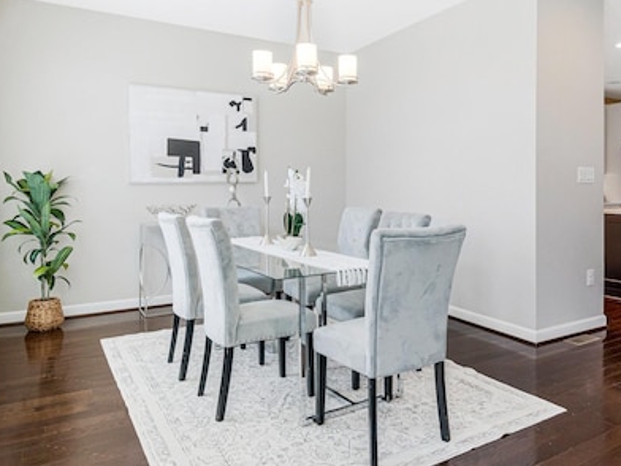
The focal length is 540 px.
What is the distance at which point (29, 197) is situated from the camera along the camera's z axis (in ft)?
15.3

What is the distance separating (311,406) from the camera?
112 inches

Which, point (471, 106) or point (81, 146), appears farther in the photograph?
point (81, 146)

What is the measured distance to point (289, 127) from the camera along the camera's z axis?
19.5ft

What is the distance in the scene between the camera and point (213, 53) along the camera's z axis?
5494 millimetres

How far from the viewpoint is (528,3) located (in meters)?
3.67

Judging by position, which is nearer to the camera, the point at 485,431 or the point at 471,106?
the point at 485,431

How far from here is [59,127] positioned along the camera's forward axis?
16.4 feet

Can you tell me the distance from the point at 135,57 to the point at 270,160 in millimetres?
1606

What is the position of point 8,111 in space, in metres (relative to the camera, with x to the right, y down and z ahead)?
(-2.46, -1.02, 4.81)

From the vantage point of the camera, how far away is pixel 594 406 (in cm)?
272

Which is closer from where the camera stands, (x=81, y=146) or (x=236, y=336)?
(x=236, y=336)

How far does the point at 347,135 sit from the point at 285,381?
3.68 m

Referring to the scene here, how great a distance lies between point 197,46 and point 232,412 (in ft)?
12.5

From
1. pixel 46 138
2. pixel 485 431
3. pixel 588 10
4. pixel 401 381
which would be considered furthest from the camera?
pixel 46 138

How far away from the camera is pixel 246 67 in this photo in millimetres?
5638

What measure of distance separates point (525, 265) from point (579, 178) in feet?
2.70

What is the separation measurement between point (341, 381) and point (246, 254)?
99 centimetres

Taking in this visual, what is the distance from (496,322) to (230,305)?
2.37 m

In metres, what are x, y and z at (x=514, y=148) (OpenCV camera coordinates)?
(1.54, -0.64, 3.88)

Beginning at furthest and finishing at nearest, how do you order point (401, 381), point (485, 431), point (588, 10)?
point (588, 10), point (401, 381), point (485, 431)

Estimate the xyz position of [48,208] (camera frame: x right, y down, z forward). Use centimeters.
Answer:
(-205, -21, 464)

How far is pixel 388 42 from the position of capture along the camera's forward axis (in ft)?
17.8
